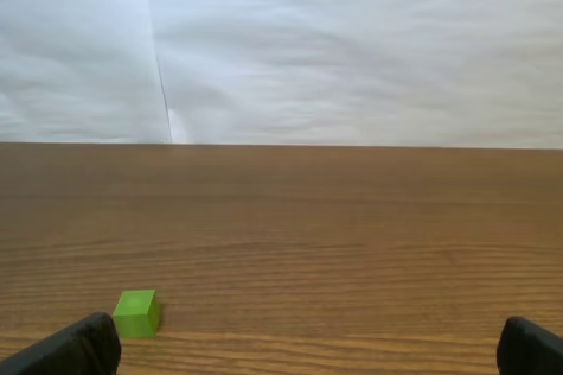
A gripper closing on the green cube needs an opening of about 0.035 m.
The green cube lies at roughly 0.294 m from the camera.
